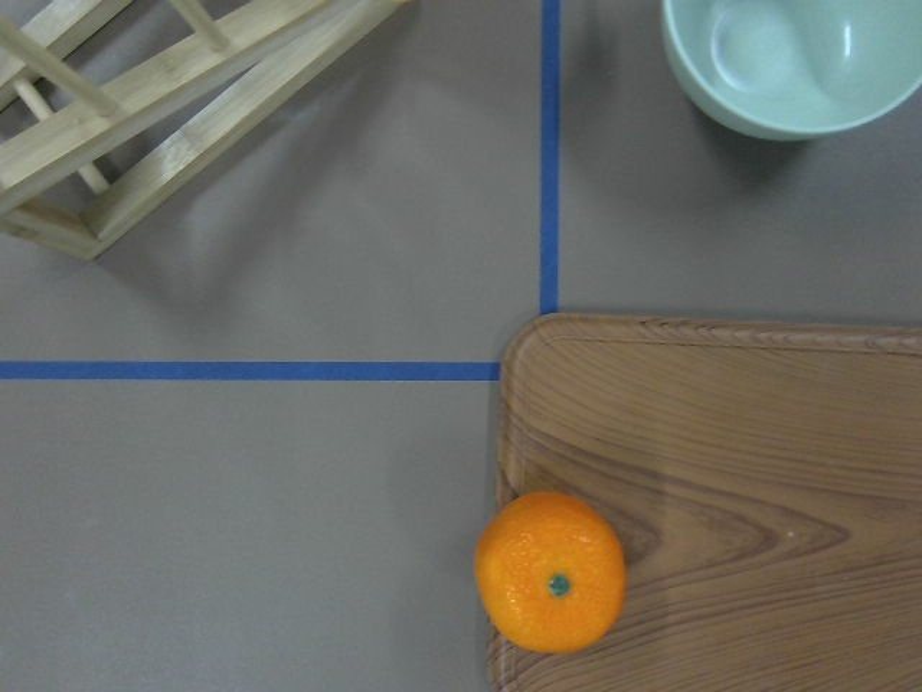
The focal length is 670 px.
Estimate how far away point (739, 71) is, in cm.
35.5
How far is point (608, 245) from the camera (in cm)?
36.2
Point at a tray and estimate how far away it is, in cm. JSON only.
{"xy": [746, 454], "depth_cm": 34.2}
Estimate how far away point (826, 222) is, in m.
0.360
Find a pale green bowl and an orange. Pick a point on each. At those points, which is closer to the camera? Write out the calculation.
Pale green bowl: at (775, 68), depth ≈ 35.5 cm
Orange: at (549, 561), depth ≈ 29.4 cm
Depths: 29.4 < 35.5
Closer: orange
